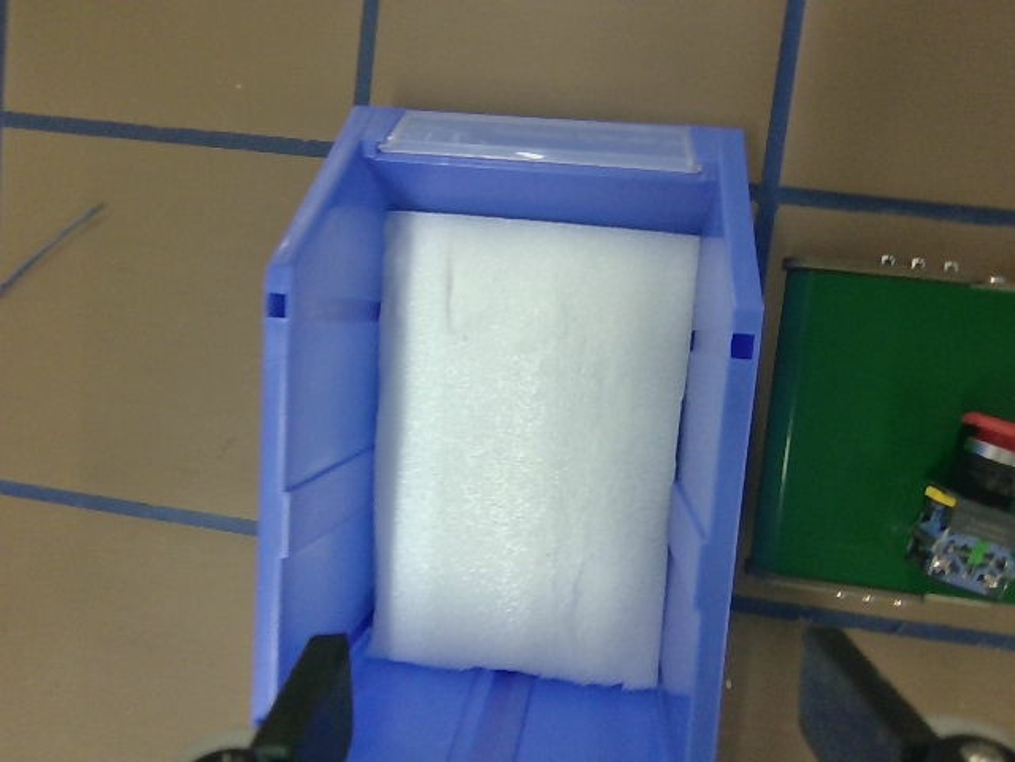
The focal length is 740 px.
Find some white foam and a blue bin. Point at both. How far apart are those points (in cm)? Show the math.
White foam: pixel (536, 337), depth ≈ 41.2 cm
Blue bin: pixel (619, 175), depth ≈ 36.3 cm
Gap in the image plane ≈ 8.6 cm
Depth gap = 41.2 − 36.3 = 4.9 cm
Total distance = √(gap in the image plane² + depth gap²) = √(8.6² + 4.9²) = 9.9 cm
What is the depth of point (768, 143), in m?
0.40
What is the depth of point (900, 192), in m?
0.40
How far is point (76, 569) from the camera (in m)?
0.49
